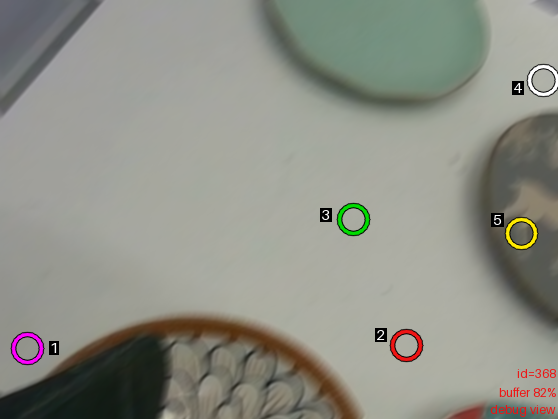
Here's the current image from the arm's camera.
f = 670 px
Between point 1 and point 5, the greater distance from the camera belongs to point 5.
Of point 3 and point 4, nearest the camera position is point 3.
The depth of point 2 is 43.4 cm.
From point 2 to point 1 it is 22.9 cm.
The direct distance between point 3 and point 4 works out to 25.3 cm.
